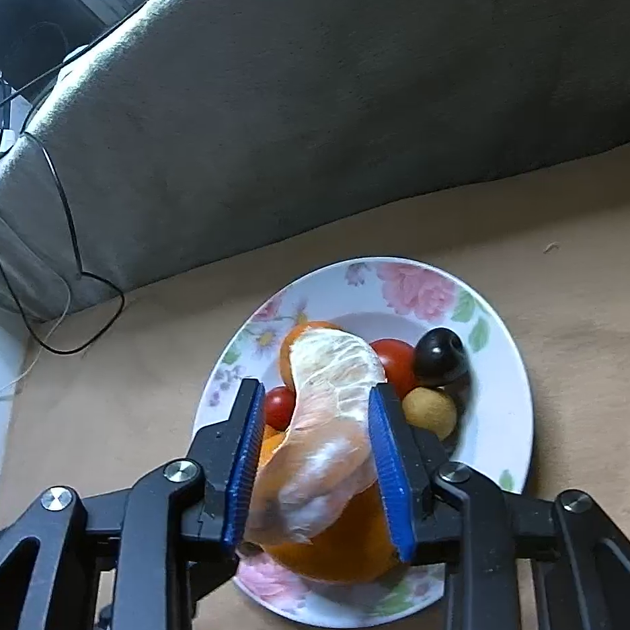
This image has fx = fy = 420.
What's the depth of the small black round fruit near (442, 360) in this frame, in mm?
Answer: I'd estimate 159 millimeters.
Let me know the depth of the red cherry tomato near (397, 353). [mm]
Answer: It's about 180 millimeters away.
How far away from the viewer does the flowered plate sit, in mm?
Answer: Roughly 208 millimeters from the viewpoint.
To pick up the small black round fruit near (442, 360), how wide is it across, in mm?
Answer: Maybe 22 millimeters.
